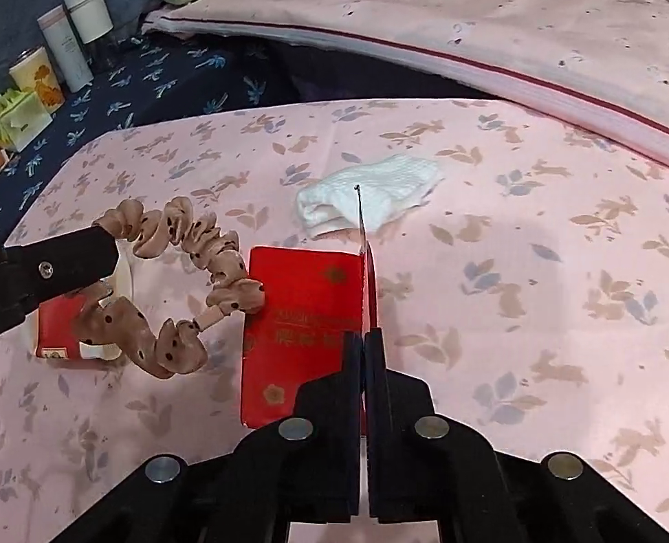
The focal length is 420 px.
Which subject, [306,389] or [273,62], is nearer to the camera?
[306,389]

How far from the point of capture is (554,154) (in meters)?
0.282

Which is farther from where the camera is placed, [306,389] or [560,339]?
[560,339]

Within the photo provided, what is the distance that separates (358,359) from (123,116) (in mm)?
614

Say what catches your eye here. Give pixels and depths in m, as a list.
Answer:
- pink floral tablecloth [567, 272]: 0.220 m

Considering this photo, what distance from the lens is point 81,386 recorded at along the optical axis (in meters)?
0.245

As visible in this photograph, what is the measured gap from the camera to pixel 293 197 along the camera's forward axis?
30.9 centimetres

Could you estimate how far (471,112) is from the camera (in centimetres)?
32.8

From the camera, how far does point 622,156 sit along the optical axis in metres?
0.266

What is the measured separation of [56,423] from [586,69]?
1.565 feet

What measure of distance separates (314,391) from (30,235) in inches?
17.82

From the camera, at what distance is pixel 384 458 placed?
0.077 m

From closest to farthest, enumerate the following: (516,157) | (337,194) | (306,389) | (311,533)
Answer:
(306,389)
(311,533)
(337,194)
(516,157)

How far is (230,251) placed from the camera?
0.529 ft

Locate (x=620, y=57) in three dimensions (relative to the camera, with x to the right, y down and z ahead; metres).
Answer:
(0.255, -0.189, 0.282)

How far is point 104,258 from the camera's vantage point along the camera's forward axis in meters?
0.136

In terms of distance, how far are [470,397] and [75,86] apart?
91.3 cm

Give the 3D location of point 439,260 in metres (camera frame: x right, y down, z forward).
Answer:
(0.062, -0.006, 0.247)
